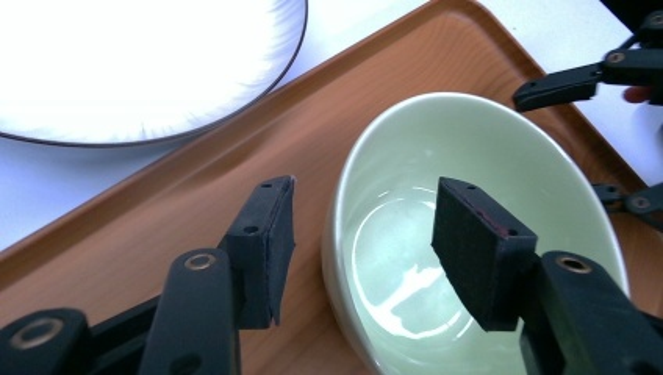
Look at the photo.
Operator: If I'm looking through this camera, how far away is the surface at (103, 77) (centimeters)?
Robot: I'd estimate 15.1 cm.
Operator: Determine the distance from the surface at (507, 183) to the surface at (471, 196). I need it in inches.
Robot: Close to 3.4 in.
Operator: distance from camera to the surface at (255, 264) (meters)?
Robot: 0.074 m, roughly.
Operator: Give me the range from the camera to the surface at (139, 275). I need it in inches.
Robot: Its depth is about 5.3 in.
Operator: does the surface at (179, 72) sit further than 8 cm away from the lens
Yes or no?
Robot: yes
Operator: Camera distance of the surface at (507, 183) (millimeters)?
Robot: That's 162 mm.
